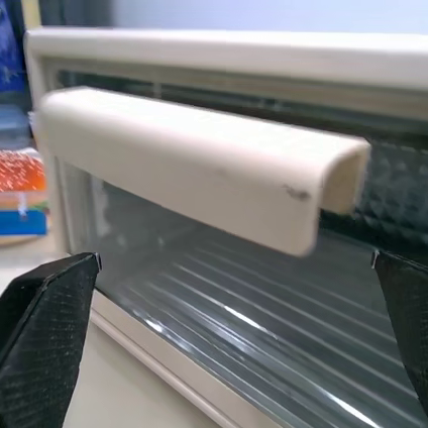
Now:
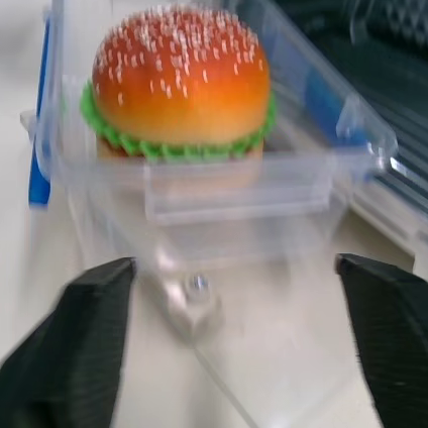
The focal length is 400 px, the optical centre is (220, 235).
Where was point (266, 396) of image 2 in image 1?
out of view
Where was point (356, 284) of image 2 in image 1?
on the gripper
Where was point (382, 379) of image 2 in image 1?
on the gripper
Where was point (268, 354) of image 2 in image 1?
out of view
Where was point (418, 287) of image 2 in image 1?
on the gripper
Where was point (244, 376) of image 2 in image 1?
out of view
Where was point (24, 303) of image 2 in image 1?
out of view
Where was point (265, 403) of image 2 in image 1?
out of view
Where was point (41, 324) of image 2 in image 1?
on the gripper
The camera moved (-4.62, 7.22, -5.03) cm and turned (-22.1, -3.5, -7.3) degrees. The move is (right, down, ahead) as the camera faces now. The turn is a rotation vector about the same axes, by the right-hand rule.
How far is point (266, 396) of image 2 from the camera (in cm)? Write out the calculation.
Match in image 1: out of view, so can't triangulate
Depth by eye ≈ 18.7 cm
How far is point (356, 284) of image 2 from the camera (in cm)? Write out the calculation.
Match in image 1: it moves with the camera, so can't triangulate
Depth by eye ≈ 9.2 cm
